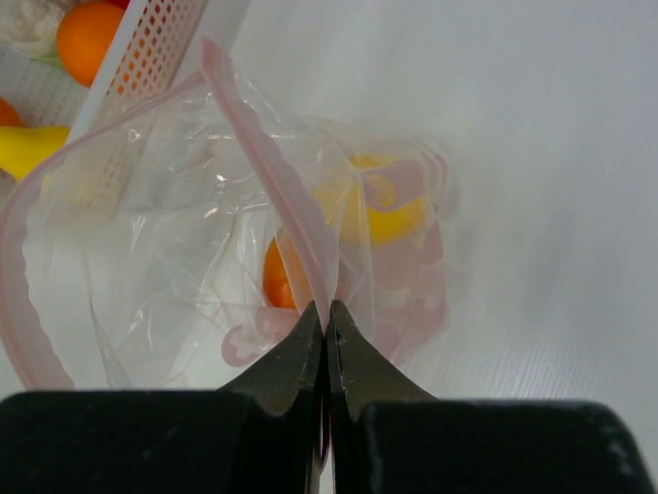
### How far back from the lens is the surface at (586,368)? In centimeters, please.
29.8

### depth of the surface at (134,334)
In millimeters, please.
368

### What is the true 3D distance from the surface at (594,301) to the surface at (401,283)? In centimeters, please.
13.8

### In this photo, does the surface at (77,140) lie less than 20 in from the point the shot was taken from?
Yes

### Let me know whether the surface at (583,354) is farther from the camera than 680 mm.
No

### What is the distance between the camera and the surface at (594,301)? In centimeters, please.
30.4

